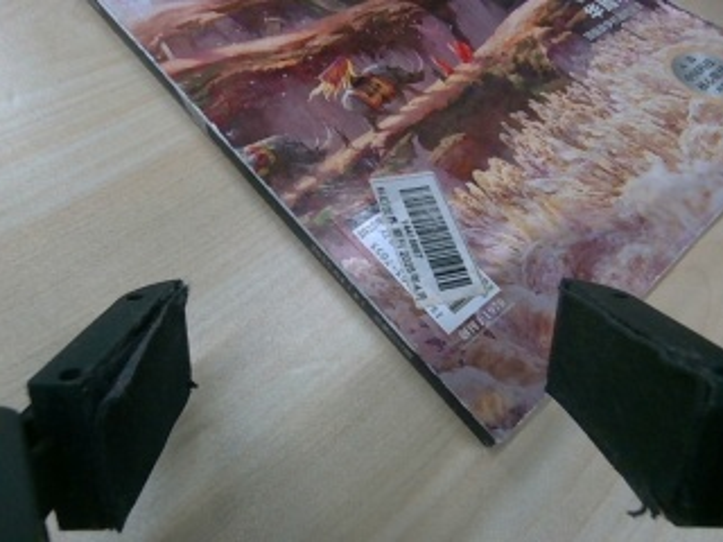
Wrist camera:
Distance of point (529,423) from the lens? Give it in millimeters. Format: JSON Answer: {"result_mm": 118}
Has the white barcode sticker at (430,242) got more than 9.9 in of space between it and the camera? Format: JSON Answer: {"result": false}
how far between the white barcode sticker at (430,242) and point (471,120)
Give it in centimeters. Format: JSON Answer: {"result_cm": 4.9}
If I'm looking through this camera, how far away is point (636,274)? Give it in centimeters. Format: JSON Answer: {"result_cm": 13.7}
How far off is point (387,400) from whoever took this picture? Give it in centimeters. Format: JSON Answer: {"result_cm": 11.5}
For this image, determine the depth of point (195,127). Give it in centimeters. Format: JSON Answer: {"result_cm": 14.3}
